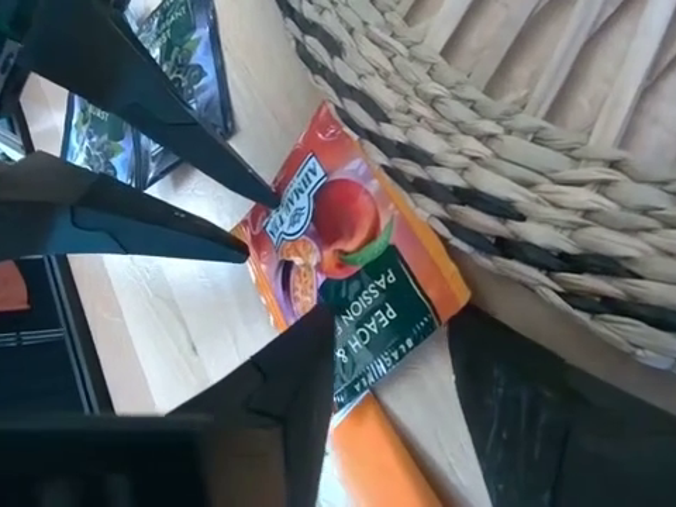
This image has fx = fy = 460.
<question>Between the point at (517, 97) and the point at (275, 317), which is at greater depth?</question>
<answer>The point at (275, 317).</answer>
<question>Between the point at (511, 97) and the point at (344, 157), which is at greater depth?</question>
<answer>The point at (344, 157).</answer>
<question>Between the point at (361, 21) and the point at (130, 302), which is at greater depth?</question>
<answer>The point at (130, 302).</answer>
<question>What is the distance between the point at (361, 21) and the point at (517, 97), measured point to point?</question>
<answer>~52 mm.</answer>
